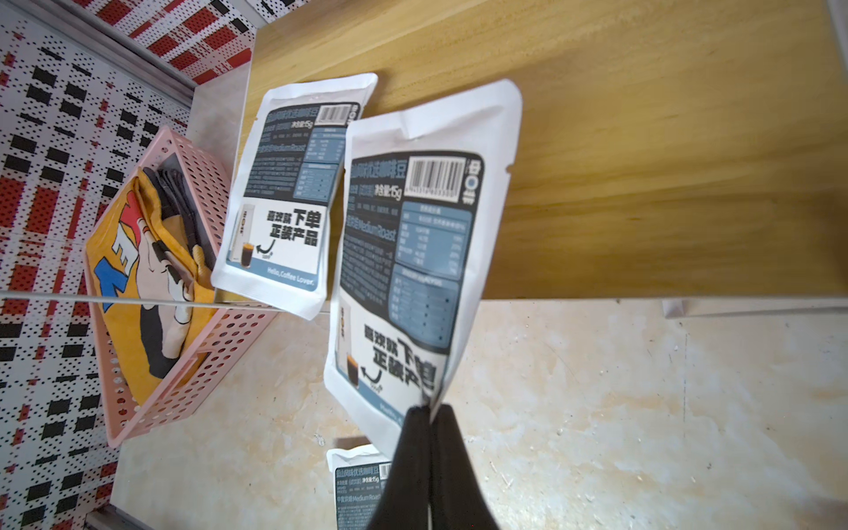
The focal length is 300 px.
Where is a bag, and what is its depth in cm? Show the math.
Location: (272, 269)
Endpoints: (264, 303), (316, 81)
Span in the image = √((316 - 264)² + (303 - 81)²) = 228 px
Real span ≈ 12.6 cm
Distance from the camera = focal length · real span / span in the image = 300 · 12.6 / 228 = 16.6 cm
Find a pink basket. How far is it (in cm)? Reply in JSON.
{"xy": [234, 328], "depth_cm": 35.7}
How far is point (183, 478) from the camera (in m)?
0.413
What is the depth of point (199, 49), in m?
0.563
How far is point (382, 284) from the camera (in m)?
0.109
